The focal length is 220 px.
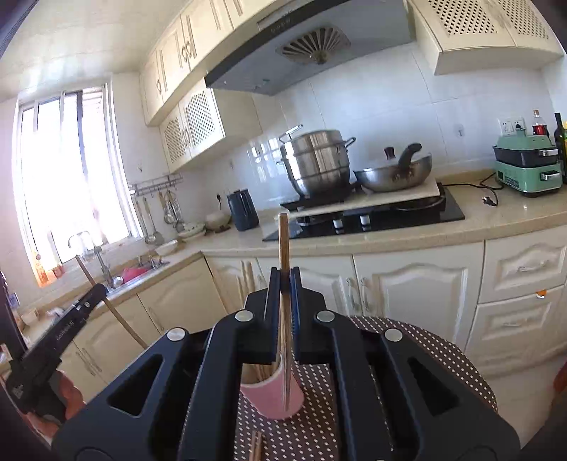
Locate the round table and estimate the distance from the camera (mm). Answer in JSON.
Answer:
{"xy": [438, 355], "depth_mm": 241}

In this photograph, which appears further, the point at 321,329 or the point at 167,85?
the point at 167,85

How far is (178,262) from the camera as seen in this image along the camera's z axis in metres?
1.003

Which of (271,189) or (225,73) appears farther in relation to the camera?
(271,189)

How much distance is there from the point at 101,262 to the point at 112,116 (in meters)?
1.111

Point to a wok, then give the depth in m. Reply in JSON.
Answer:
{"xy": [393, 176], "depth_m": 0.631}

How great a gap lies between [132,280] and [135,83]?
5.270 feet

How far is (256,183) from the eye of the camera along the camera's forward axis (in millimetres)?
1544

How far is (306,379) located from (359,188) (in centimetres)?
81.1

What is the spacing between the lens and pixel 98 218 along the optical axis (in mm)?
1145

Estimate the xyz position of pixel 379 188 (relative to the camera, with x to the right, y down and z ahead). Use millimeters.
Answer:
(326, -104, 707)

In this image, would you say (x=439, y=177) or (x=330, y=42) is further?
(x=439, y=177)

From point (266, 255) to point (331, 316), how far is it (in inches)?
30.37

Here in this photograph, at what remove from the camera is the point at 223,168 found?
1.663m

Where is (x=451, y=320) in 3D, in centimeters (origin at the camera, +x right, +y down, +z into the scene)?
(53.7, 33.0, 49.5)

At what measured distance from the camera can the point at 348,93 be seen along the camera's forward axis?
97.9cm

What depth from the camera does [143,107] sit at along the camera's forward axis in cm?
135.2

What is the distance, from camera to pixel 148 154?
1.419 m

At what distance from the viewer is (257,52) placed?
2.218ft

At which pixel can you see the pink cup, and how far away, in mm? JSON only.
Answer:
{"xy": [271, 395], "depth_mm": 218}
